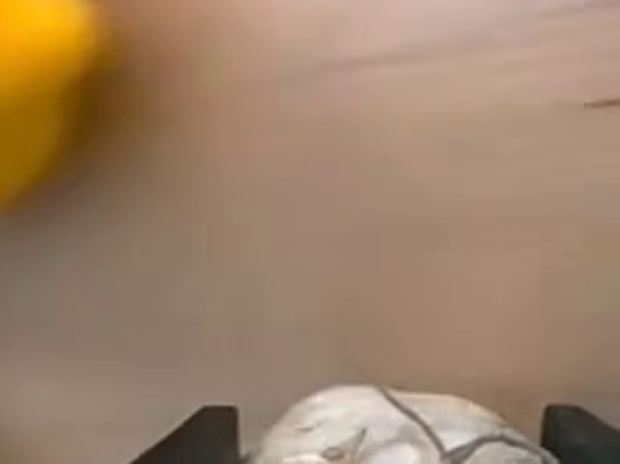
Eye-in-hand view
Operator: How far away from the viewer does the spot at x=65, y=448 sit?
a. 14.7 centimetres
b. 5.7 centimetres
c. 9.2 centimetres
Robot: a. 14.7 centimetres
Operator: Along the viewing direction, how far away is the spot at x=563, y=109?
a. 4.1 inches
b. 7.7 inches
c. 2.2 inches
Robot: a. 4.1 inches
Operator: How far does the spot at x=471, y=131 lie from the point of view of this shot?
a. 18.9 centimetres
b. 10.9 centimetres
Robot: b. 10.9 centimetres
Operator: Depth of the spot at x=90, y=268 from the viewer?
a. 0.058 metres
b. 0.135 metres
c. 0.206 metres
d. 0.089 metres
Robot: b. 0.135 metres
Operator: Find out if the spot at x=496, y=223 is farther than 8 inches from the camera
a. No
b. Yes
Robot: a. No
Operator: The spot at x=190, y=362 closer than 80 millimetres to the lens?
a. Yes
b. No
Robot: b. No
